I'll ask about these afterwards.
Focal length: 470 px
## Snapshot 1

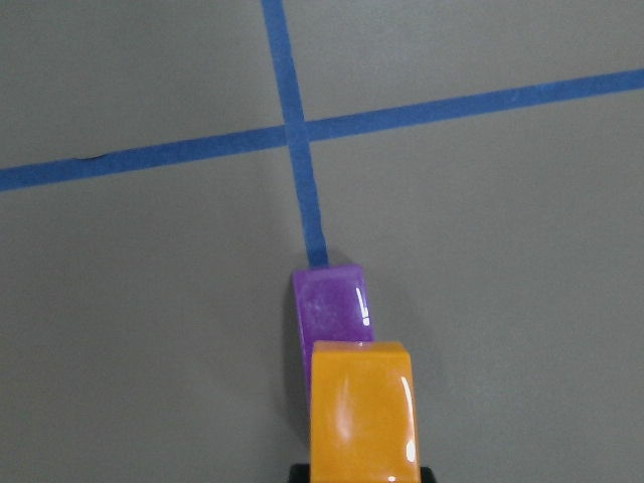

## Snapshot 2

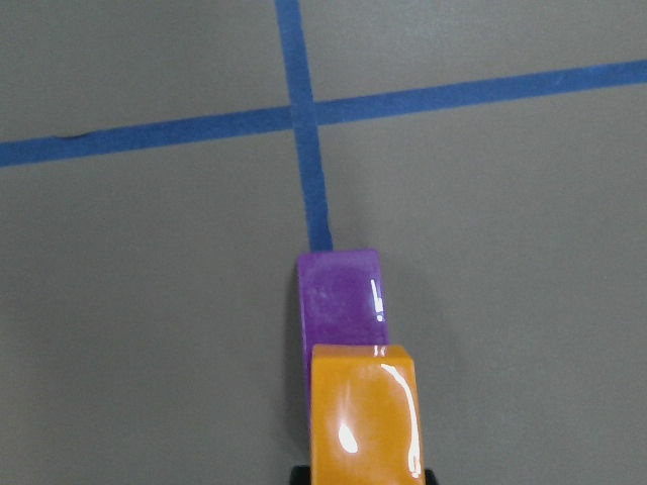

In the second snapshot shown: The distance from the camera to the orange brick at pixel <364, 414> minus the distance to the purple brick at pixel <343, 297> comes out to -37 millimetres.
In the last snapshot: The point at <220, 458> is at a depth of 200 millimetres.
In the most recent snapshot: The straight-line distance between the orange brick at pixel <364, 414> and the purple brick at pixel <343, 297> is 48 millimetres.
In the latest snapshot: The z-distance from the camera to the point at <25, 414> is 197 millimetres.
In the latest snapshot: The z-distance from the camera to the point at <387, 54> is 199 millimetres.
